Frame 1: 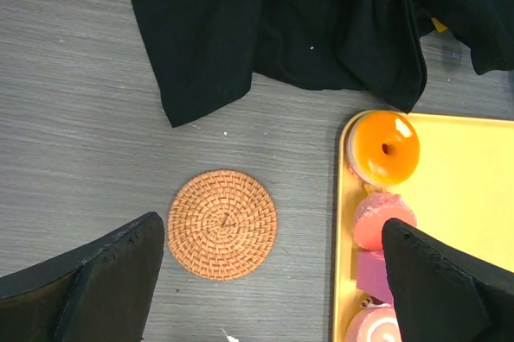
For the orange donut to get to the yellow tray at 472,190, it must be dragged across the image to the right.
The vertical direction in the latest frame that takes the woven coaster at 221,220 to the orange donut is up.
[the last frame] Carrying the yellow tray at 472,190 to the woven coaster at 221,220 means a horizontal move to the left in the frame.
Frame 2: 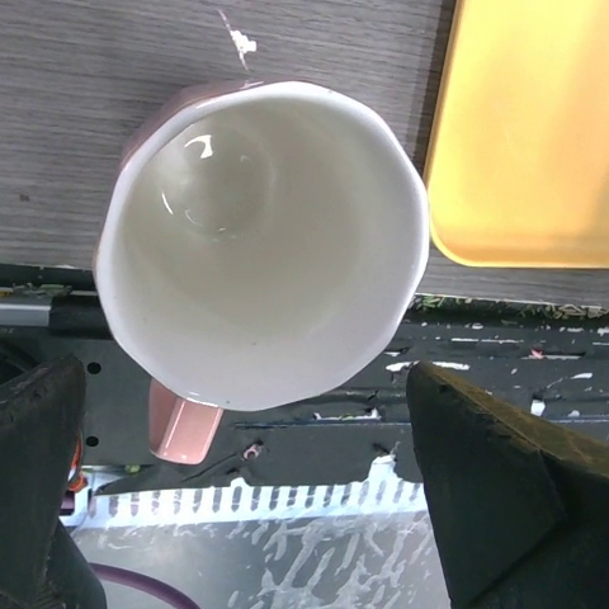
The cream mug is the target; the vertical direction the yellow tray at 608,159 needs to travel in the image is down.
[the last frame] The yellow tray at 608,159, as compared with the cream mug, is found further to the right in the image.
